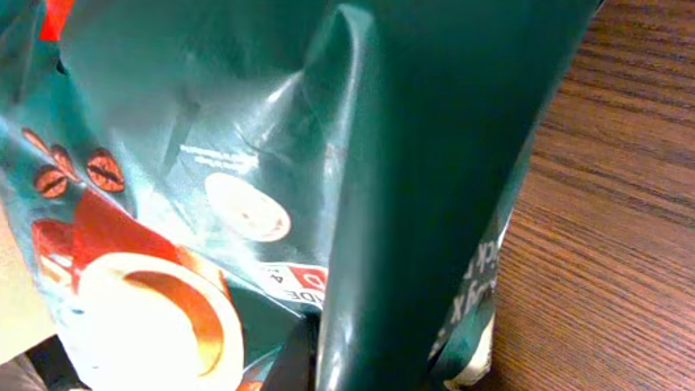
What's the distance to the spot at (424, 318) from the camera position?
Approximately 6 centimetres.
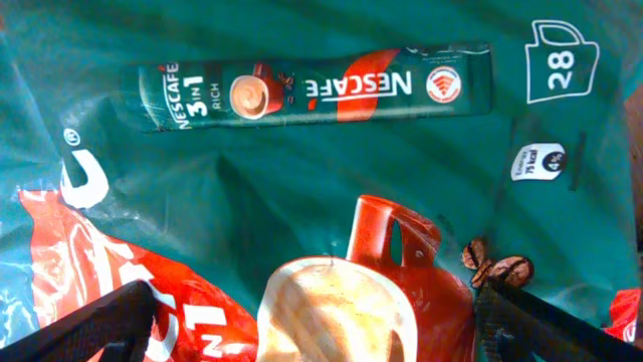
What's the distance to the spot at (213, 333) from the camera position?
Approximately 9 centimetres.
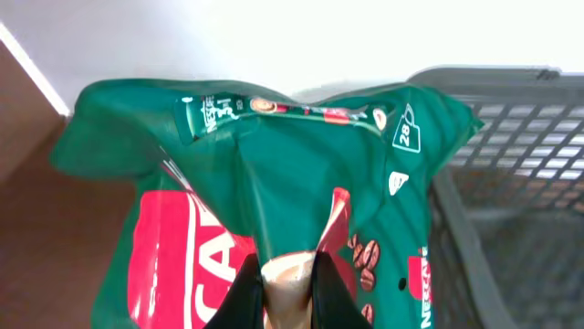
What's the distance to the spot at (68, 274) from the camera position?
Approximately 44 centimetres.
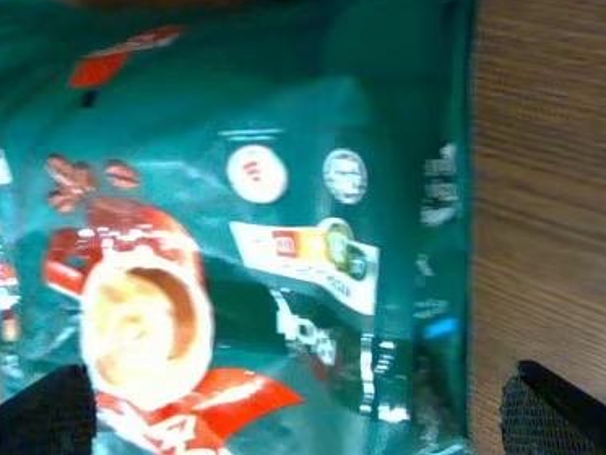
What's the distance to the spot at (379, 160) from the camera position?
Approximately 12 centimetres.
